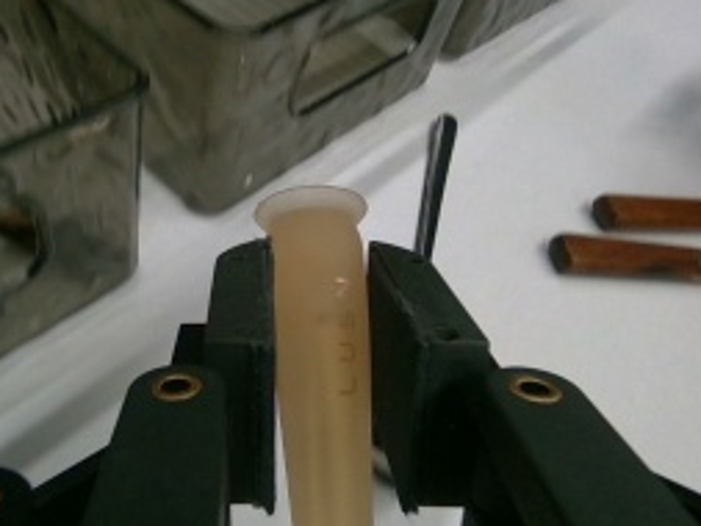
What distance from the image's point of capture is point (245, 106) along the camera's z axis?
18.3 cm

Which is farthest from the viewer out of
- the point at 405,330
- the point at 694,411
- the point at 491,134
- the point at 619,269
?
the point at 491,134

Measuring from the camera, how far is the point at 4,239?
0.18m

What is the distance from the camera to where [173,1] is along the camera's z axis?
0.533ft

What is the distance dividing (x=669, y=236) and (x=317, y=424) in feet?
0.80

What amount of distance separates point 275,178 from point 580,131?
0.16 m

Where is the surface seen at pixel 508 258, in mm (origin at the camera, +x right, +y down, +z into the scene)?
(60, -2, 245)

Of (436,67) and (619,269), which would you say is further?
(436,67)

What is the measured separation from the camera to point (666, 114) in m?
0.34

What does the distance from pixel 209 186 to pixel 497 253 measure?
115 mm

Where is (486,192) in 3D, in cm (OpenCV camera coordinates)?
(5.6, -3.0, 26.5)

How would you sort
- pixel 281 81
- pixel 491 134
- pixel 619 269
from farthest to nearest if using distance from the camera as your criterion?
pixel 491 134
pixel 619 269
pixel 281 81

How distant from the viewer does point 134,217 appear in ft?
0.56

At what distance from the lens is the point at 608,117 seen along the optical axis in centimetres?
32.6

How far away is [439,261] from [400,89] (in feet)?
0.29

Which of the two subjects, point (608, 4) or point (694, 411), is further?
point (608, 4)

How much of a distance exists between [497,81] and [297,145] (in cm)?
14.0

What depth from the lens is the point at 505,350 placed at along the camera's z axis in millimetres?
217

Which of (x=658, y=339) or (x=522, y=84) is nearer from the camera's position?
(x=658, y=339)

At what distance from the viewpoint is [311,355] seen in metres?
0.09

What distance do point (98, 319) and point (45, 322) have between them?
1.6 cm

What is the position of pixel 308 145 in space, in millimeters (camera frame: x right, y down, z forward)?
(-17, -46, 236)

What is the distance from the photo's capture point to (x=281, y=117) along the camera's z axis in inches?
8.03
